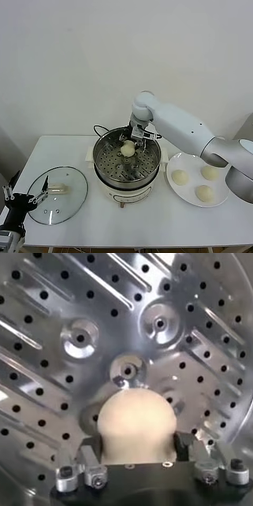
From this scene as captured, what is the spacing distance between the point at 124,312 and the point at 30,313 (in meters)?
0.077

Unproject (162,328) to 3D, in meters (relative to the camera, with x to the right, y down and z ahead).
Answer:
(0.032, -0.046, 0.236)

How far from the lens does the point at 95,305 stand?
0.219 metres

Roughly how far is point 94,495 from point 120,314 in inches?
5.80

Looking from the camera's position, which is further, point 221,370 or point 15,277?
point 221,370

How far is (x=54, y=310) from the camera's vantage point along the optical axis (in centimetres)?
21.2

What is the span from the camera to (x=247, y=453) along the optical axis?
24.8 cm

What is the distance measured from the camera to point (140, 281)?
0.224 metres

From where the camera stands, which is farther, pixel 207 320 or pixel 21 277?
pixel 207 320

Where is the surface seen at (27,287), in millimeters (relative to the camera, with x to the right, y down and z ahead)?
(-78, -73, 204)

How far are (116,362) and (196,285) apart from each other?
0.101 m

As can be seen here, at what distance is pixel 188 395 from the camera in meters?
0.255

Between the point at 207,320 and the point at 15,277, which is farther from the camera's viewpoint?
the point at 207,320

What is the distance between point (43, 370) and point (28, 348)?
21 mm

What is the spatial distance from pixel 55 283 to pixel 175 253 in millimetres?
106

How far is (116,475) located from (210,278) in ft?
0.623

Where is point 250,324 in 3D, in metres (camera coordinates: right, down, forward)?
(0.119, -0.053, 0.248)

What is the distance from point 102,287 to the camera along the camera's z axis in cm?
21.8

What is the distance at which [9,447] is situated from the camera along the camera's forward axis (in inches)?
8.72

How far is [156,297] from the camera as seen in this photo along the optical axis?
230mm

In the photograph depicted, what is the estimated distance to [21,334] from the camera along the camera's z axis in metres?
0.210
